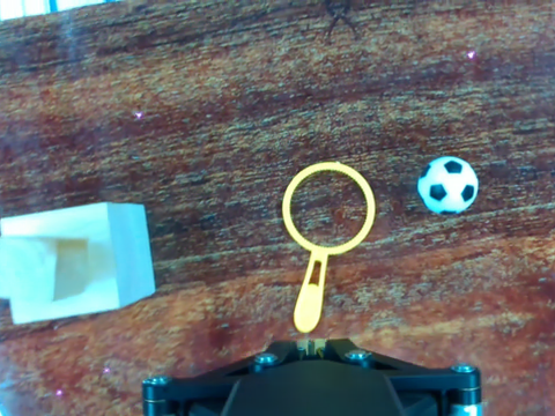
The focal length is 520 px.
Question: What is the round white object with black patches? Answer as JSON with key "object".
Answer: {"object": "soccer ball"}

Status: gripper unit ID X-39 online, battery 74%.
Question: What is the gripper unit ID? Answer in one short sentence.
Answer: The gripper unit ID is X-39.

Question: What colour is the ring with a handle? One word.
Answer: Yellow

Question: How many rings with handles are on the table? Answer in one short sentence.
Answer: There is one ring with a handle on the table.

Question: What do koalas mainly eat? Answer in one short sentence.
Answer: Koalas mainly eat eucalyptus leaves.

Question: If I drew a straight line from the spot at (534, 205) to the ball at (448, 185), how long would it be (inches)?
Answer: ~3 inches

